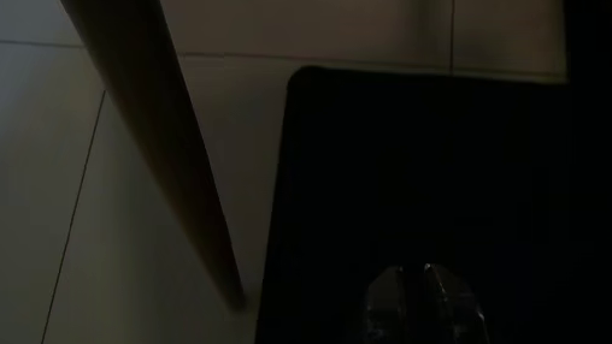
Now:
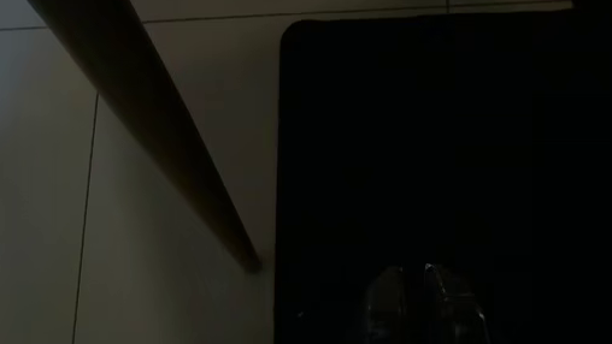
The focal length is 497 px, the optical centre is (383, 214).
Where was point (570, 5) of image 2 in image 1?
[565, 80]
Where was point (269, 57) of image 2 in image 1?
[274, 97]
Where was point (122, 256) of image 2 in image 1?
[102, 280]
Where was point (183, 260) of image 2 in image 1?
[166, 290]
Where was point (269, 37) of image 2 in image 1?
[276, 79]
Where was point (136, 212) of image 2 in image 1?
[123, 236]
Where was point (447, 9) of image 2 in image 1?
[450, 71]
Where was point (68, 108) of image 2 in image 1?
[65, 126]
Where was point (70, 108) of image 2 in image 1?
[68, 127]
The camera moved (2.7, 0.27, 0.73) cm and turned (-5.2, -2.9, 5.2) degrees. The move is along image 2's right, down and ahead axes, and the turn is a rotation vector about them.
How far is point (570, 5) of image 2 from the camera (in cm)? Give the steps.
In image 1: (565, 80)
Lens distortion: small
Without the rotation = (565, 80) rotated by (5.2, 2.9, -5.2) degrees = (585, 9)
Shift in x = 585 - 570 = 15 px
Pixels from centre = 585 - 383 = 202 px
Depth = (focal length × move right - pixels from centre × move ahead) / shift = (497 × 2.7 - 202 × 0.73) / 15 = (1341.9 - 147.46) / 15 = 1194.44 / 15 = 79.6 cm
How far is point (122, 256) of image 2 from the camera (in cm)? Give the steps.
In image 1: (102, 280)
Lens distortion: small
Without the rotation = (102, 280) rotated by (5.2, 2.9, -5.2) degrees = (142, 257)
Shift in x = 142 - 122 = 20 px
Pixels from centre = 142 - 383 = -241 px
Depth = (focal length × move right - pixels from centre × move ahead) / shift = (497 × 2.7 - (-241) × 0.73) / 20 = (1341.9 - (-175.93)) / 20 = 1517.83 / 20 = 75.9 cm
